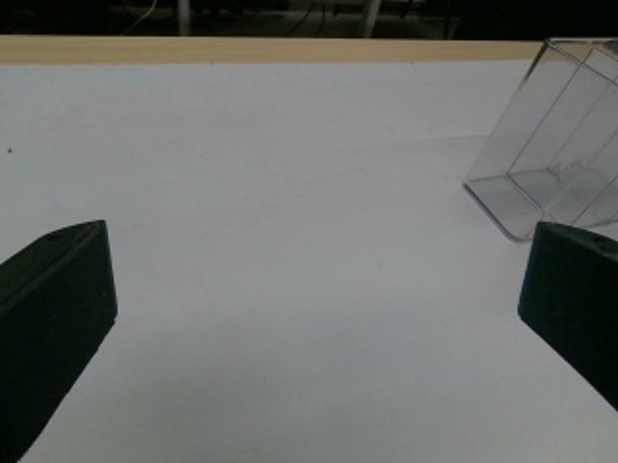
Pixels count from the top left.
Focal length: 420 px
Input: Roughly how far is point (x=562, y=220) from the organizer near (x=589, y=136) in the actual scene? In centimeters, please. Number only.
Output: 6.7
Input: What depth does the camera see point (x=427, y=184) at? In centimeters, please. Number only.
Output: 29.5
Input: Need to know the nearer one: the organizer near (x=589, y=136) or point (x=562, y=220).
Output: organizer near (x=589, y=136)
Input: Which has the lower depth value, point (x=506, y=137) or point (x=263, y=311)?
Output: point (x=263, y=311)
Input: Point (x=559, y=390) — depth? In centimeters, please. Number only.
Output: 20.4
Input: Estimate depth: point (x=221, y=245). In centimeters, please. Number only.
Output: 22.6
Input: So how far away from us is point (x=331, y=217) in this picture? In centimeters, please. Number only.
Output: 25.7
